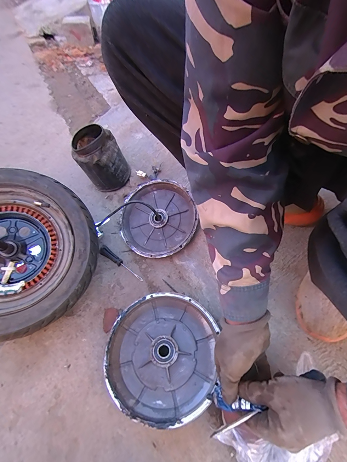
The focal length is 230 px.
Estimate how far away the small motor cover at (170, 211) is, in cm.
63.2
